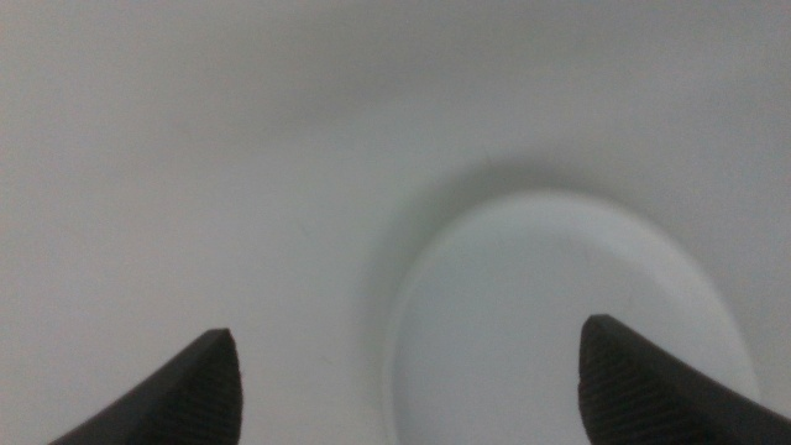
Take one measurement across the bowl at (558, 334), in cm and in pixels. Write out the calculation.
Real size ≈ 19.2 cm
Opposite edges: (396, 317), (732, 317)
Apparent size = 732 − 396 = 336 px
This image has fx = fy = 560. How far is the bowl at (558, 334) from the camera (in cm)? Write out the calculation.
Distance from the camera = focal length × real size / apparent size = 560 × 19.2 / 336 = 32.0 cm
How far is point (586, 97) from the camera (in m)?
0.364
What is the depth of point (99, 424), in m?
0.081
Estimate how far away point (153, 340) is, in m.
0.267
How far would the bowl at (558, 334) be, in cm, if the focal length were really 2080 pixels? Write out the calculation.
Distance from the camera = focal length × real size / apparent size = 2080 × 19.2 / 336 = 118.9 cm
